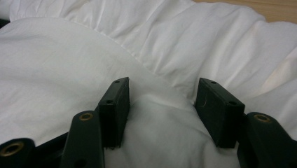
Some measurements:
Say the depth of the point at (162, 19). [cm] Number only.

18.6

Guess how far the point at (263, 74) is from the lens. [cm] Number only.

13.7

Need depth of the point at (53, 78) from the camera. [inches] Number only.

6.8

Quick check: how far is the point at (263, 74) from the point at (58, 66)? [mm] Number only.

217

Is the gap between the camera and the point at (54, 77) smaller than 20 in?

yes

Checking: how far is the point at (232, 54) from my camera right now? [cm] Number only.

15.2

